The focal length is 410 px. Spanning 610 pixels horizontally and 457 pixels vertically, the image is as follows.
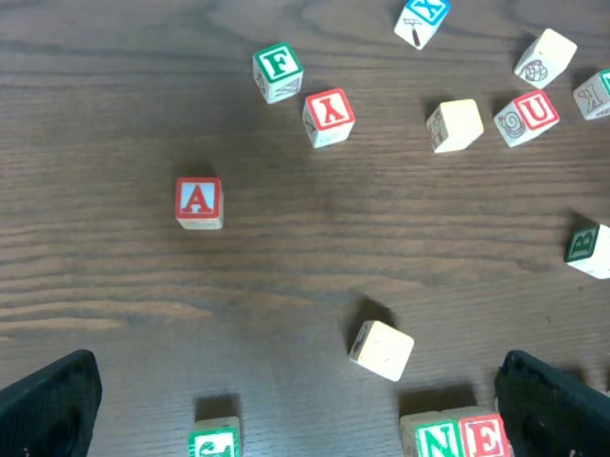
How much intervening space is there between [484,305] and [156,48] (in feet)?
1.110

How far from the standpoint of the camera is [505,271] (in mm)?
329

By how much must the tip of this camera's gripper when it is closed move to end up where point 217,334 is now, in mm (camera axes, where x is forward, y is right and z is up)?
(198, -59, -42)

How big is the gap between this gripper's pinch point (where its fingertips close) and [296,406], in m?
0.212

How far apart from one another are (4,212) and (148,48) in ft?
0.566

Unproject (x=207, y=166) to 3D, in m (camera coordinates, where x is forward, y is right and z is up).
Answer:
(0.323, -0.077, 0.048)

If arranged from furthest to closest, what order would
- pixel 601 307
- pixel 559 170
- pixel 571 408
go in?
pixel 559 170, pixel 601 307, pixel 571 408

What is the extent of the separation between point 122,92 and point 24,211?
11.9 centimetres

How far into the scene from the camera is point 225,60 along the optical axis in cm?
34.8

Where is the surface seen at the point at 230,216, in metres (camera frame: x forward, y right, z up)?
(0.315, -0.057, 0.009)

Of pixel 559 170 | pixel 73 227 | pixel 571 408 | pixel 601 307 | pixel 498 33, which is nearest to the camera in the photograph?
pixel 571 408

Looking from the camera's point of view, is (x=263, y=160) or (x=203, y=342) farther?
(x=263, y=160)

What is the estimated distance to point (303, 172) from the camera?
33.0 centimetres

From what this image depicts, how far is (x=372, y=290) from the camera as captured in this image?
313 millimetres

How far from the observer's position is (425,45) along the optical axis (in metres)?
0.372

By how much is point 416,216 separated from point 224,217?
15.1 cm

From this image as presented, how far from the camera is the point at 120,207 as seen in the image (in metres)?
0.308

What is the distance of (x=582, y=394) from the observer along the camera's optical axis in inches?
2.79

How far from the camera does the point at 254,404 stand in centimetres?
28.5

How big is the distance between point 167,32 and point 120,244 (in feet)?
0.613

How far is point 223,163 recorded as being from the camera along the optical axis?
325 mm

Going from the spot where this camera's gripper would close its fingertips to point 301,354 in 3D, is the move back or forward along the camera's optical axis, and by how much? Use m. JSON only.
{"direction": "forward", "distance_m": 0.201}

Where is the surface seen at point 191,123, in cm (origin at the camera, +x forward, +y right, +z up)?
(33.0, -9.2, 8.5)

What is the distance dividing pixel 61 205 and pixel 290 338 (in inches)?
7.77

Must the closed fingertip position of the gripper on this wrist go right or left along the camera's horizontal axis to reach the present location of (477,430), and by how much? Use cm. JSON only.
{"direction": "right", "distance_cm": 11.4}

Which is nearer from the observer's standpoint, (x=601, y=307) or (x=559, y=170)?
(x=601, y=307)

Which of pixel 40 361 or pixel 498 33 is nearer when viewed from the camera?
pixel 40 361
